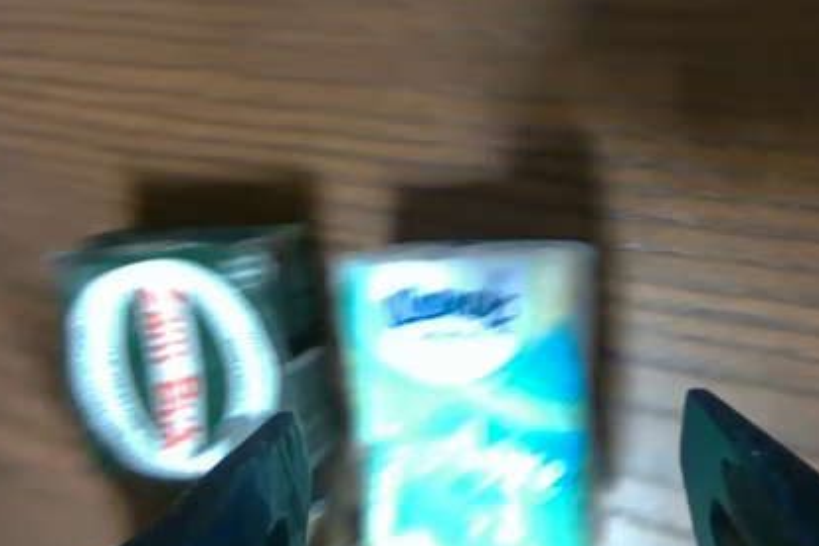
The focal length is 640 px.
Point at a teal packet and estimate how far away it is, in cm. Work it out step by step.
Location: (463, 317)
Edge pixels: (355, 412), (588, 412)
Size in the image = 588 − 355 = 233 px
Real size ≈ 5.1 cm
Distance from the camera = focal length × real size ÷ size in the image = 640 × 5.1 ÷ 233 = 14.0 cm
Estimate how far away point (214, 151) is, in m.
0.174
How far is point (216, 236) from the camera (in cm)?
15.9
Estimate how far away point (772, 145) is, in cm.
13.7
